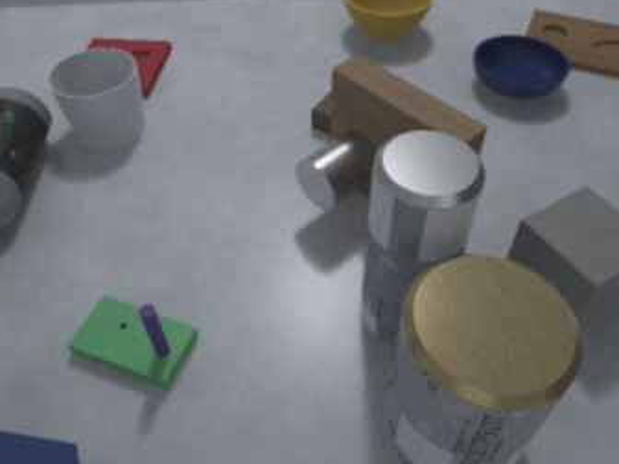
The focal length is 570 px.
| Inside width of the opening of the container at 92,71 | 6.7 cm |
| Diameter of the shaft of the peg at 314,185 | 3.9 cm |
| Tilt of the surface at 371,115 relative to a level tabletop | 90° |
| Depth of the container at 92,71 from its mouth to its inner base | 5.2 cm |
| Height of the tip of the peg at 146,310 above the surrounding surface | 4.4 cm |
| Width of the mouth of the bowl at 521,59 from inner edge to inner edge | 7.9 cm |
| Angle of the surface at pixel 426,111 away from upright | 89° |
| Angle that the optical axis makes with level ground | 51° |
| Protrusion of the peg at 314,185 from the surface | 4.6 cm |
